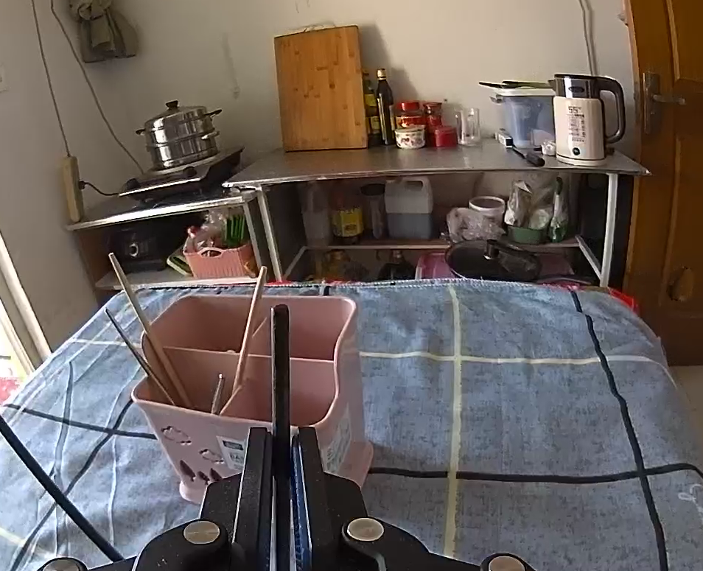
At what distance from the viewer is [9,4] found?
0.991 m

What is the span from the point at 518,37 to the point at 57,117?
1630mm

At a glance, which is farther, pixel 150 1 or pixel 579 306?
pixel 150 1

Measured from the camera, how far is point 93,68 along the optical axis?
57.21 inches

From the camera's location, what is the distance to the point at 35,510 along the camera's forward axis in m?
0.300

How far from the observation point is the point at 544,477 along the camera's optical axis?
1.012 feet

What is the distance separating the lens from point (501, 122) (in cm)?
147.5

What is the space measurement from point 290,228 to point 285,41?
691mm

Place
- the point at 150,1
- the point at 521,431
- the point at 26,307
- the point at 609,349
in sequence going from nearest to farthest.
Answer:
the point at 521,431 → the point at 609,349 → the point at 26,307 → the point at 150,1

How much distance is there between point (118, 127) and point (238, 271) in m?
0.872

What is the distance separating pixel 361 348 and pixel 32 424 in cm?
39.7

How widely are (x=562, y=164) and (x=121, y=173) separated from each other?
1589 millimetres

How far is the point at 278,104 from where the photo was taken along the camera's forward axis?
5.217 ft

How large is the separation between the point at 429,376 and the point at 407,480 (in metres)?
0.128

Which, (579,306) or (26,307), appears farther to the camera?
(26,307)

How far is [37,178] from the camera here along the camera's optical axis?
123.3 centimetres

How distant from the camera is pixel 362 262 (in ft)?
5.686

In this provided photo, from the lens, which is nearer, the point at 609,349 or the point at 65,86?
the point at 609,349

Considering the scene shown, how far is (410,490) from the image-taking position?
319 mm

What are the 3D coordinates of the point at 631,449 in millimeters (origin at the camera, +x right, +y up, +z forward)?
(242, -127, 311)

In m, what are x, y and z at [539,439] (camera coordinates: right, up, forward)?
(0.161, -0.123, 0.342)

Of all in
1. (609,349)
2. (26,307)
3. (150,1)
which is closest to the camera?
(609,349)

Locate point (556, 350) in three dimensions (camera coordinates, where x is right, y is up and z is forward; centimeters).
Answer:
(22.3, -6.4, 45.1)
